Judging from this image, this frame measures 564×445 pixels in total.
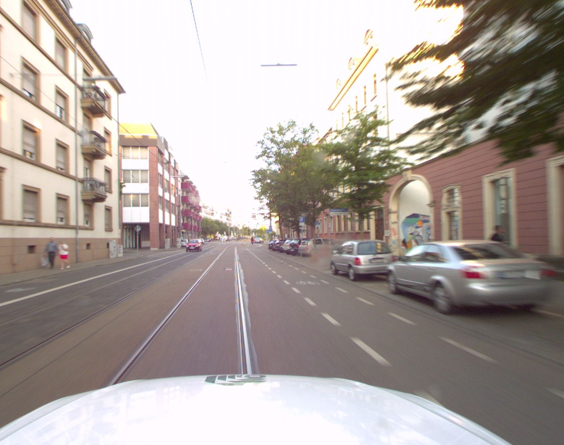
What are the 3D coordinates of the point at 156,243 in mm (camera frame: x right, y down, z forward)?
(-17958, 2974, 50393)

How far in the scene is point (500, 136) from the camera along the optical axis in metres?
8.20

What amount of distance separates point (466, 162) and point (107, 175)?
25.5 metres

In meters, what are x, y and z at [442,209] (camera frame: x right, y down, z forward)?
(8.06, -0.61, 20.63)

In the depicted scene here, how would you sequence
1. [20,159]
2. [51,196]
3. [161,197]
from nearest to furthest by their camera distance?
[20,159] → [51,196] → [161,197]

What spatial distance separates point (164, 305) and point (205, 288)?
294 cm

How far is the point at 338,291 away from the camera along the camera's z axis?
1088cm

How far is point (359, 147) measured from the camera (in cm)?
1799

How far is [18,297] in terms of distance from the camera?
9472 mm

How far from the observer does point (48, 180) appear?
19.3 metres

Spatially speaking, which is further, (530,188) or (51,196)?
(51,196)

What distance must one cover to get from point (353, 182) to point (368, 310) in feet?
32.7

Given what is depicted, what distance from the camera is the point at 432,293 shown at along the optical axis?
8.23 m

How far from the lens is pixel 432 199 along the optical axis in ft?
70.6

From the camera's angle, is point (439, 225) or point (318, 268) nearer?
point (318, 268)

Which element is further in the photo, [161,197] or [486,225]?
[161,197]

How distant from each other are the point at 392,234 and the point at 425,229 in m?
2.51

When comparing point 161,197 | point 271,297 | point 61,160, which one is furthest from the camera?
point 161,197

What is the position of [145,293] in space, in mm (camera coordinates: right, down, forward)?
(-3871, 1986, 9972)

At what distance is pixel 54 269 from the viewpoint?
60.6ft

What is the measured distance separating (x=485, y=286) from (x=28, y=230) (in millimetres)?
19156

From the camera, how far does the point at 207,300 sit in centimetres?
888

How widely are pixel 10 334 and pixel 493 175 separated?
1765 cm
